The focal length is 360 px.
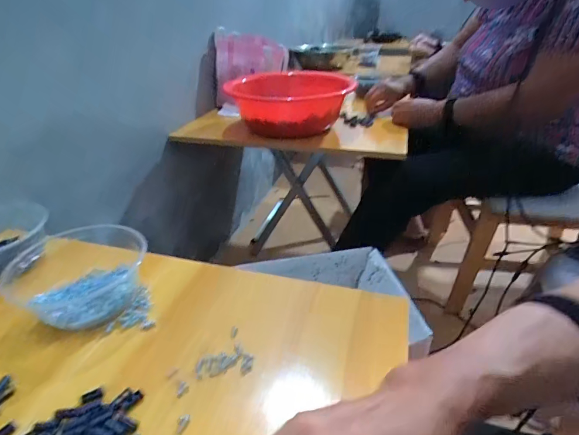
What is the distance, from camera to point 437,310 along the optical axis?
3.456 ft

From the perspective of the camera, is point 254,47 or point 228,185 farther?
point 228,185

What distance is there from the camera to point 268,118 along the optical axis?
32.95 inches

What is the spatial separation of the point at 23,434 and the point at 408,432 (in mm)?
291

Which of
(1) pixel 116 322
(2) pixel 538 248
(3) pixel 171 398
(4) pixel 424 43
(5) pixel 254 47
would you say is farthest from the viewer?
(4) pixel 424 43

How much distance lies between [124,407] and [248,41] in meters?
1.017

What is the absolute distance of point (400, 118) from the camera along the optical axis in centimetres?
90.4

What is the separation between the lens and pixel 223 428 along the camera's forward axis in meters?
0.285

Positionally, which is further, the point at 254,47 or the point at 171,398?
the point at 254,47

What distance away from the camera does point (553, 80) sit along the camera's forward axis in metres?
0.747

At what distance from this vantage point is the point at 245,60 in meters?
1.116

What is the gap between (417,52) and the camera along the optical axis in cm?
181.8

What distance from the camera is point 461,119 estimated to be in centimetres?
82.6

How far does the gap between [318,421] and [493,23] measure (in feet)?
3.131

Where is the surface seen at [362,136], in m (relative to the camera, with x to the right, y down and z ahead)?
(0.191, -0.214, 0.937)

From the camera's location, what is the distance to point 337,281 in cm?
86.3

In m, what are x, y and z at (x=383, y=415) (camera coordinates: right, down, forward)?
(0.051, 0.109, 0.195)

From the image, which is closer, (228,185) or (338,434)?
(338,434)

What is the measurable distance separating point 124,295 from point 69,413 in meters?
0.120

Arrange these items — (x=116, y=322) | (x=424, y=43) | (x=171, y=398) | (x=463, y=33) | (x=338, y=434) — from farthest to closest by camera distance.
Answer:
(x=424, y=43) → (x=463, y=33) → (x=116, y=322) → (x=171, y=398) → (x=338, y=434)

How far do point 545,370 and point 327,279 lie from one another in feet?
2.067

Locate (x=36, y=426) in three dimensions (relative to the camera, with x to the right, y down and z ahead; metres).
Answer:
(-0.202, 0.166, 0.283)

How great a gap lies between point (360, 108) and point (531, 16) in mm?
461
